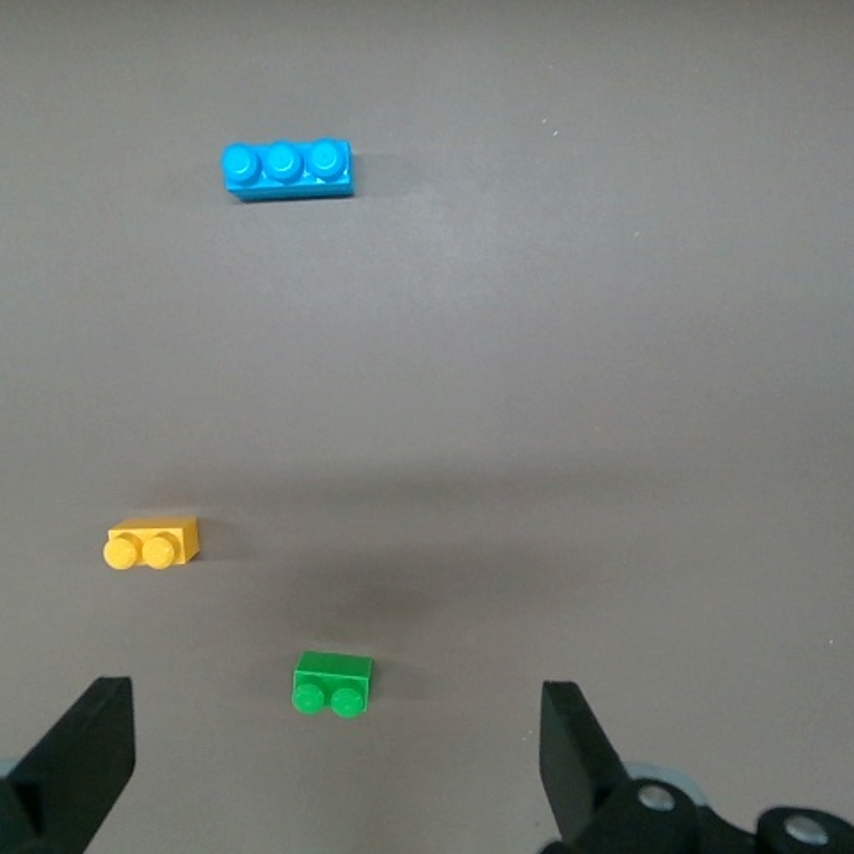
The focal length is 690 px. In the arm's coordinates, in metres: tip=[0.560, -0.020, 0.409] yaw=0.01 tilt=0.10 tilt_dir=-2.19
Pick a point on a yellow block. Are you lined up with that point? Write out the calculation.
Yellow block: at (162, 541)
Going straight down, the gripper lands at: (402, 423)
Error right in the picture ≈ -0.191 m
Error up in the picture ≈ -0.084 m
Picture right, in the arm's axes = (cos(yaw), sin(yaw)) = (cos(0.01), sin(0.01)) = (1.000, 0.010)
Picture up, in the arm's axes = (-sin(yaw), cos(yaw)) = (-0.010, 1.000)
Move = error right * picture right + error up * picture up = -0.191 * (1.000, 0.010) + (-0.084) * (-0.010, 1.000) = (-0.190, -0.086) m
Target = tip + move = (0.560, -0.020) + (-0.190, -0.086) = (0.370, -0.106) m
Distance to move = sqrt((-0.190)^2 + (-0.086)^2) = 0.209 m
Lined up (within 0.02 m)? 0.209 >= 0.02, so no
